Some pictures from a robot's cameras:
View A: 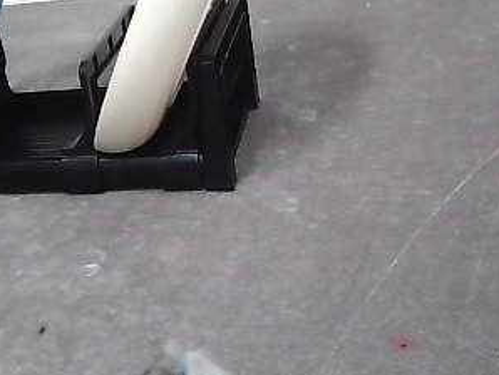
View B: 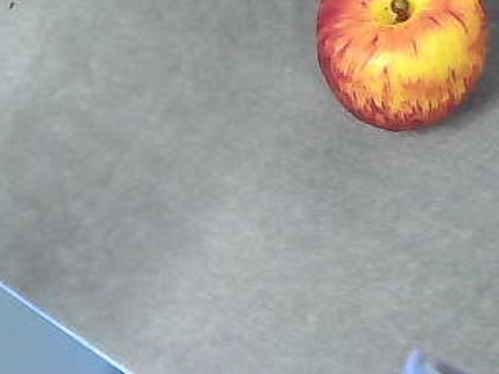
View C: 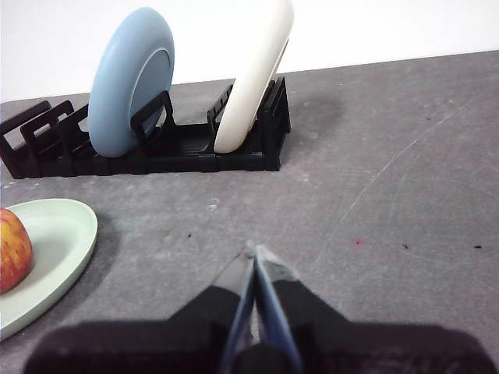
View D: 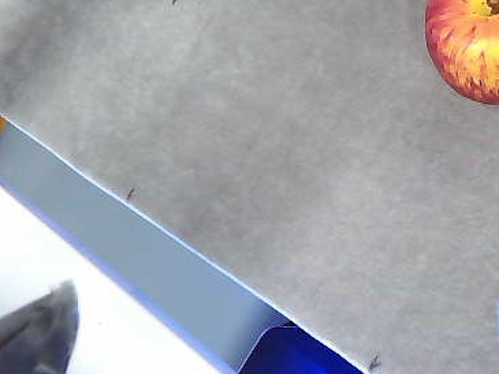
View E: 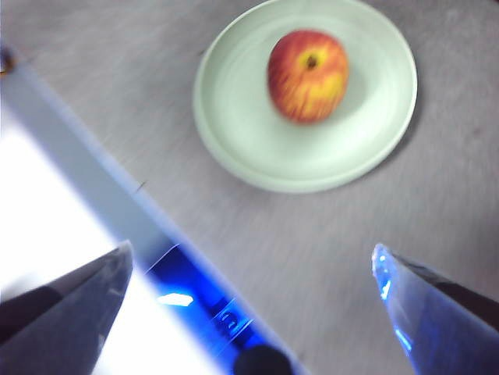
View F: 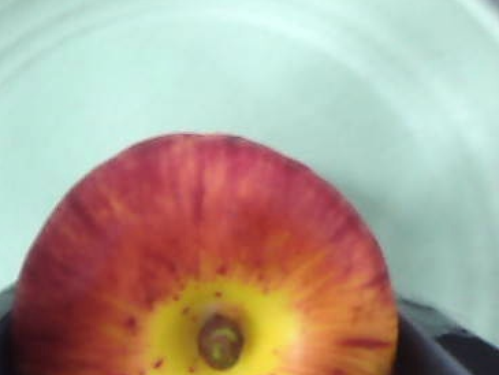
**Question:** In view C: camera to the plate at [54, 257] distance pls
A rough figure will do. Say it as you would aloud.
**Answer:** Thirty-five centimetres.

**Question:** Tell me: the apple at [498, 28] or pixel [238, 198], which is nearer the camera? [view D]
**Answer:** The apple at [498, 28].

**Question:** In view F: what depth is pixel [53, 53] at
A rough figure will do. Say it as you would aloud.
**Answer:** Nineteen centimetres.

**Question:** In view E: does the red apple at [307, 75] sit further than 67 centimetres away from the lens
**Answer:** No.

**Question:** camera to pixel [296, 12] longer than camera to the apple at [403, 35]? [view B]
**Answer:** Yes.

